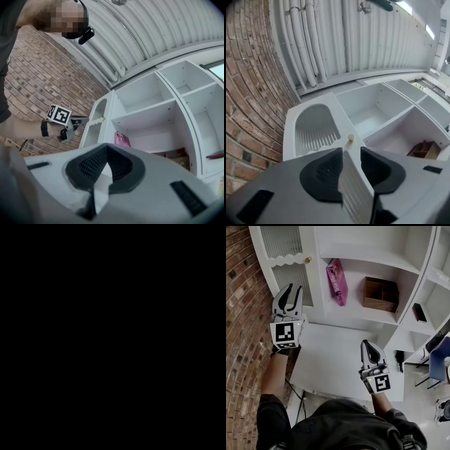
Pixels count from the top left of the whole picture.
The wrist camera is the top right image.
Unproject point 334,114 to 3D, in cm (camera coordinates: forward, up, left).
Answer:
(31.8, -1.1, 1.4)

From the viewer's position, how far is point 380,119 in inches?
21.25

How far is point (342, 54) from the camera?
111.4 centimetres

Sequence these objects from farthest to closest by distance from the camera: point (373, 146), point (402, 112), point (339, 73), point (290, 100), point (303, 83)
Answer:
1. point (339, 73)
2. point (303, 83)
3. point (290, 100)
4. point (373, 146)
5. point (402, 112)

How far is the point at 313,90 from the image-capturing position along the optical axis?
39.21 inches

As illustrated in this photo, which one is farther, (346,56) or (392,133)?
(346,56)

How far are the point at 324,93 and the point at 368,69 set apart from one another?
3.579 ft

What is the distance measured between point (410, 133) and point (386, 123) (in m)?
0.33

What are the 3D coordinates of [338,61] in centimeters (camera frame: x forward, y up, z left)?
(116.7, 90.2, 1.6)

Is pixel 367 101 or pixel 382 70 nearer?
pixel 367 101

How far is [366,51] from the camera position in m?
1.14

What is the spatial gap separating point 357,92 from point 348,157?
422 millimetres

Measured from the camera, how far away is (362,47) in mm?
1059

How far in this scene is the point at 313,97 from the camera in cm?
111.5

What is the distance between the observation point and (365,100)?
57.1cm

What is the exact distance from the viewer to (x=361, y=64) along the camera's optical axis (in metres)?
1.30

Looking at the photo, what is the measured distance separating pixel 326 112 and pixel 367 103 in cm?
38.5

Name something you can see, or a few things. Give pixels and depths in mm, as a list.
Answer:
- knob [351, 137]: 220 mm
